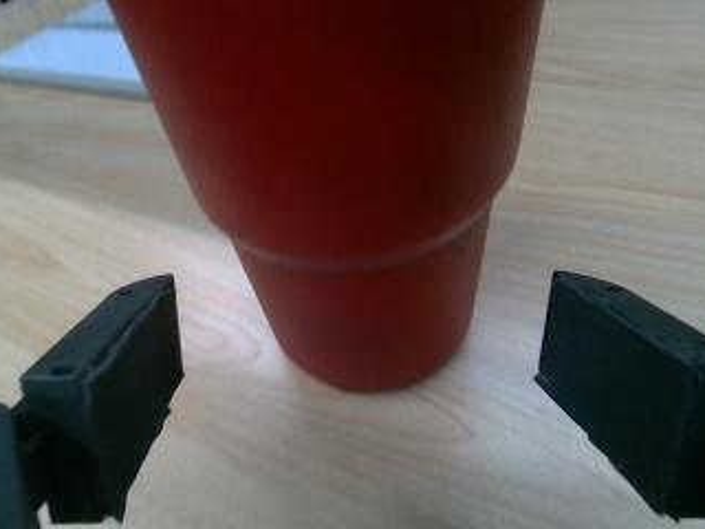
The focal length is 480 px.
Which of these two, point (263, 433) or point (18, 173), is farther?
point (18, 173)

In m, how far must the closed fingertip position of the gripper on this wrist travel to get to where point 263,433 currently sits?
0.072

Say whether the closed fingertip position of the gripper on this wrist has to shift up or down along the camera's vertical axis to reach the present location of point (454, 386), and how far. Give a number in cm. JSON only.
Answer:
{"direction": "down", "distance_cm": 3.4}

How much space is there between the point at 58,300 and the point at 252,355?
0.099 m

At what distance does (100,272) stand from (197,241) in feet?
0.152

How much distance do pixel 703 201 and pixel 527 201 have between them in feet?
0.219

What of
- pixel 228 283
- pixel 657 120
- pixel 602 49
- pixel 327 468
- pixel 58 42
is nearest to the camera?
pixel 327 468

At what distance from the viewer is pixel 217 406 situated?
0.163m

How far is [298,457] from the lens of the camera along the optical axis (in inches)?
5.88

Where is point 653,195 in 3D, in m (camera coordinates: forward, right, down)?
(0.208, 0.125, -0.029)

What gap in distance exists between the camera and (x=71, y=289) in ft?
0.678

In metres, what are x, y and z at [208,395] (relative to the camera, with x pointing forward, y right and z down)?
(0.166, -0.051, 0.046)

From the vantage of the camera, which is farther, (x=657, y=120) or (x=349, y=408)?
(x=657, y=120)

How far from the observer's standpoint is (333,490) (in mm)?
142

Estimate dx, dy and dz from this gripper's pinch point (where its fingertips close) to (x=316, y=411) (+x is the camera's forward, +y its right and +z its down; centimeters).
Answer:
(4.7, -1.3, 4.2)

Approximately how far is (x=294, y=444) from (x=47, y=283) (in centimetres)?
14.5

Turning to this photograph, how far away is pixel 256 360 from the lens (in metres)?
0.174

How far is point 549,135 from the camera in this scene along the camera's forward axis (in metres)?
0.244

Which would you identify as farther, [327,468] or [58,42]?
[58,42]

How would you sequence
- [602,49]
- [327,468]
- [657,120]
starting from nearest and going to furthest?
[327,468]
[657,120]
[602,49]

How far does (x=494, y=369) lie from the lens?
0.537 feet

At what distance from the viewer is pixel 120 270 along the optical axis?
0.212m

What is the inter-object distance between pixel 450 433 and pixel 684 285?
102 millimetres

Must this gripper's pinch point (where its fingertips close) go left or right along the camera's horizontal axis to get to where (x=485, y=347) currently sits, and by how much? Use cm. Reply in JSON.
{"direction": "right", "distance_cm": 4.5}

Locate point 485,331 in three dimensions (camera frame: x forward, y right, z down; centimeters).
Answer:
(17.3, 4.7, 2.4)

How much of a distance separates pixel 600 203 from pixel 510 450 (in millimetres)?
118

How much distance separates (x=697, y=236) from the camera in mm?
191
